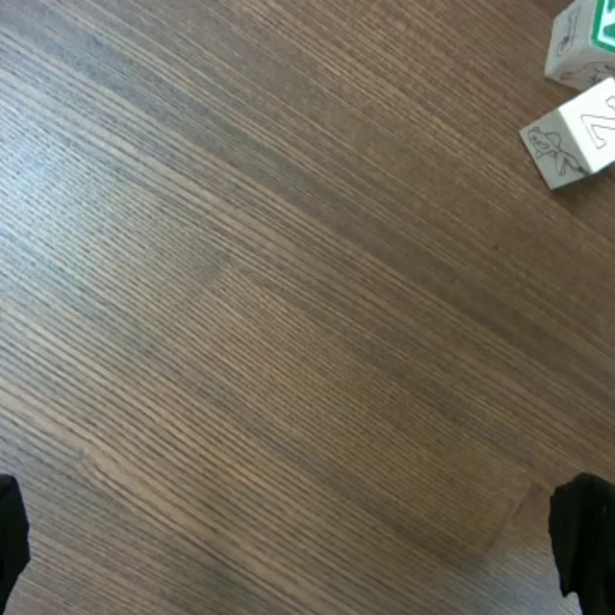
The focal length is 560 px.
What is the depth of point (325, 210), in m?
0.235
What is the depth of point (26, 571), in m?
0.206
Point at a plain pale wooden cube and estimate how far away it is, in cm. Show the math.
Location: (588, 134)
Edges: (565, 105), (602, 168)
Size in the image = sqrt((602 - 565)^2 + (168 - 105)^2) = 73 px
Real size ≈ 3.0 cm
Depth = focal length * real size / size in the image = 560 * 3.0 / 73 = 23.0 cm
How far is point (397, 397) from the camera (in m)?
0.236
